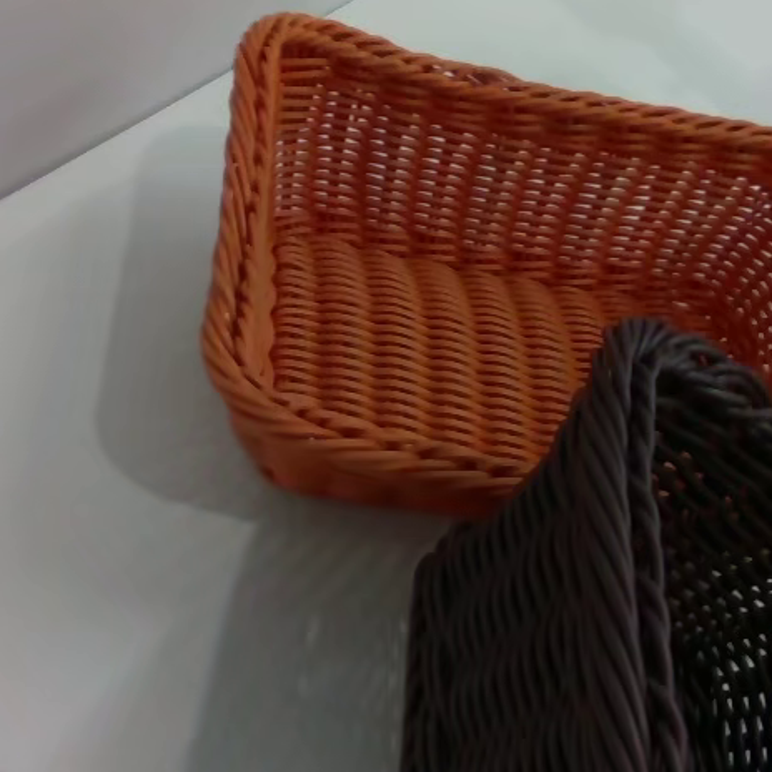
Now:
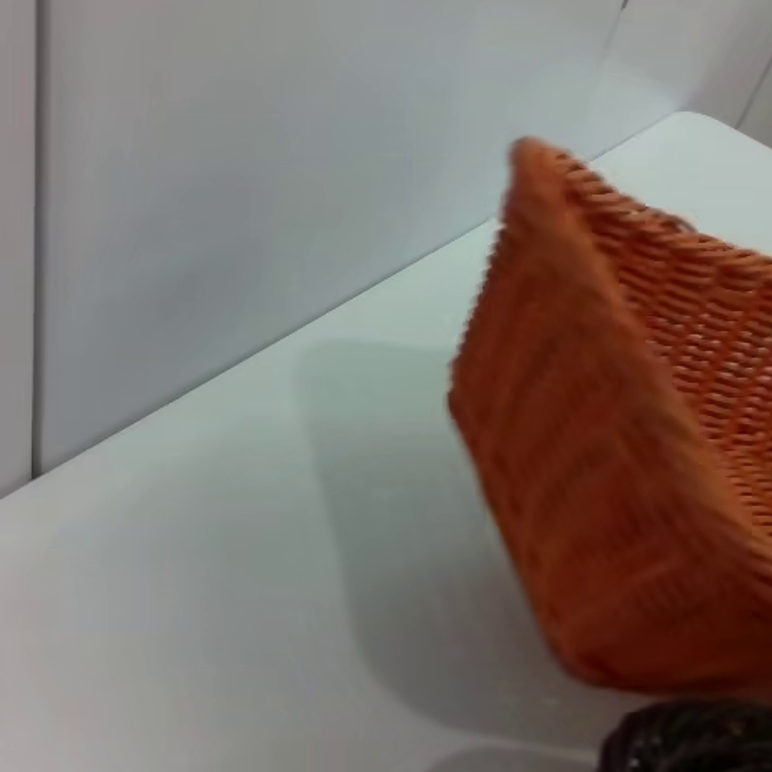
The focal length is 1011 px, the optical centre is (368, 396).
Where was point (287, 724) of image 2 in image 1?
[162, 525]
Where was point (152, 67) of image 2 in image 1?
out of view
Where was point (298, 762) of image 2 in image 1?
[173, 560]
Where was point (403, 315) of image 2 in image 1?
hidden
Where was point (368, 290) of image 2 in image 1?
hidden
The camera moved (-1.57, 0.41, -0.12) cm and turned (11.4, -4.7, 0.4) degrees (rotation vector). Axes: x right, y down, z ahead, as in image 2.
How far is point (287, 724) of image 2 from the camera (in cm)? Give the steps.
In image 1: (162, 525)
Lens distortion: small
Without the rotation = (162, 525) rotated by (-11.4, 4.7, -0.4) degrees = (242, 736)
Disparity in x = 242 - 287 = -45 px
Pixels from centre = 242 - 368 = -126 px
Depth = (focal length * move right - pixels from centre * move ahead) / disparity = (1011 * (-1.57) - (-126) * (-0.12)) / (-45) = (-1587.27 - 15.12) / (-45) = -1602.39 / (-45) = 35.6 cm
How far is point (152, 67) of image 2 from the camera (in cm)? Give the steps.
In image 1: out of view, so can't triangulate
Depth by eye: about 31.8 cm
